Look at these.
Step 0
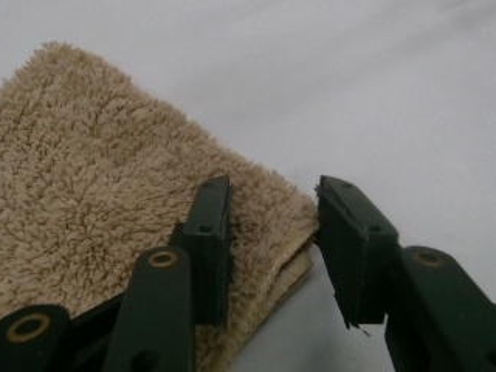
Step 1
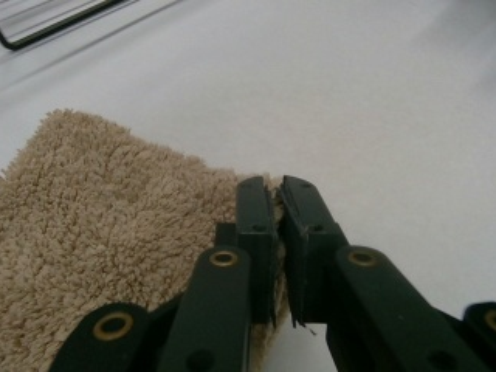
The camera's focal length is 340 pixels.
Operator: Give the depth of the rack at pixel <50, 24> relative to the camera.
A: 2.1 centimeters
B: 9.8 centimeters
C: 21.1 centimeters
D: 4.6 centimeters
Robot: C
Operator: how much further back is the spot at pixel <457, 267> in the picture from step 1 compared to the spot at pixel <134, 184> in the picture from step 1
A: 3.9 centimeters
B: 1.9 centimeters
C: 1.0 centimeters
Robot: A
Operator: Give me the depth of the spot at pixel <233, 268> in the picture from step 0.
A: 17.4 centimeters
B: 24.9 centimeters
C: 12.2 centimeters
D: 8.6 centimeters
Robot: D
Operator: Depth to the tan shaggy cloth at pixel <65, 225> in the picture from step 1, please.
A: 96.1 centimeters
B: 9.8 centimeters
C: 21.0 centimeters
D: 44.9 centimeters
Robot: B
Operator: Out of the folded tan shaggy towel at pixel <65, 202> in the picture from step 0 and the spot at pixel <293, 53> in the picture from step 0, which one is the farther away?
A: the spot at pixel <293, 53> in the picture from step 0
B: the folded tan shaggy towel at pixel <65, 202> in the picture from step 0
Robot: A
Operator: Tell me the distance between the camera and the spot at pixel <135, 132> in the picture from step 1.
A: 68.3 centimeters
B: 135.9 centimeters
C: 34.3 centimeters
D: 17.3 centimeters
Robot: D
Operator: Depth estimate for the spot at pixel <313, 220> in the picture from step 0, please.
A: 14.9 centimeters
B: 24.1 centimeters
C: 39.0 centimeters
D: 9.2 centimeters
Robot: D
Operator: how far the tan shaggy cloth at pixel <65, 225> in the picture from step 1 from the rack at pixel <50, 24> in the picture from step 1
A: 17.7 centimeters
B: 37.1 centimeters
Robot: A
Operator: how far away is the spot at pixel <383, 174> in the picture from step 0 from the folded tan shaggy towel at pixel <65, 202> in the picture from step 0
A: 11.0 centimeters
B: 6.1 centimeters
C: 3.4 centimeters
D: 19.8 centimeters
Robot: A
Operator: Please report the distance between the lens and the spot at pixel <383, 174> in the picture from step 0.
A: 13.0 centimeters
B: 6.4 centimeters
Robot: A
